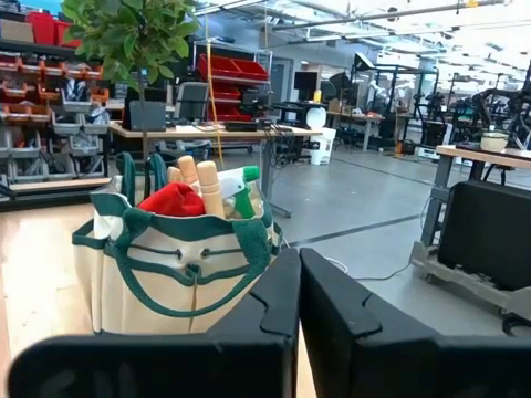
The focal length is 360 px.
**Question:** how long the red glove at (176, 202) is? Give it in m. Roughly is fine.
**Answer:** ~0.05 m.

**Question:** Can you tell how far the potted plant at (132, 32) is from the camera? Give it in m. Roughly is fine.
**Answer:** ~0.58 m.

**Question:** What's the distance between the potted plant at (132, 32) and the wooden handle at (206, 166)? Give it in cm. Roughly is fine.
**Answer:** ~39 cm.

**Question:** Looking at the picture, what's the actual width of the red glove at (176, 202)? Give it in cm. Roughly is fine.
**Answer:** ~3 cm.

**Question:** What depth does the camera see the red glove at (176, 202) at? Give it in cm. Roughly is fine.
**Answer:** ~30 cm.

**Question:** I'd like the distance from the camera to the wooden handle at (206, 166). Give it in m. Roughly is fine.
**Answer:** ~0.32 m.

